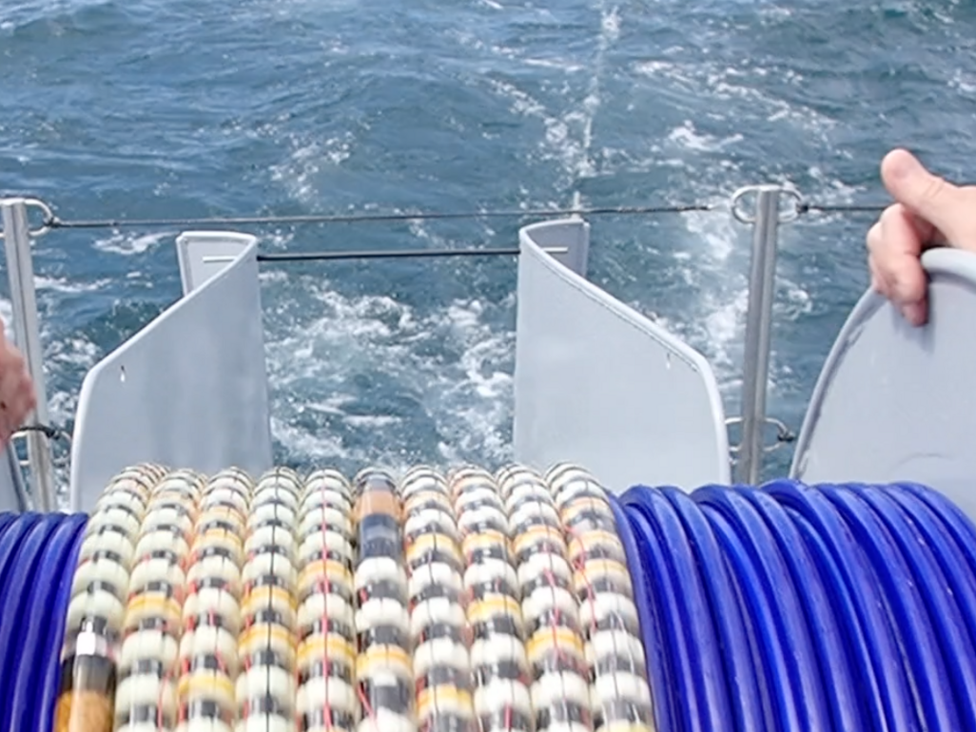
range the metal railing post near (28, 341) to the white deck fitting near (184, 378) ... 19 centimetres
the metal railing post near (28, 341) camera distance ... 267 centimetres
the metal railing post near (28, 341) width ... 3 centimetres
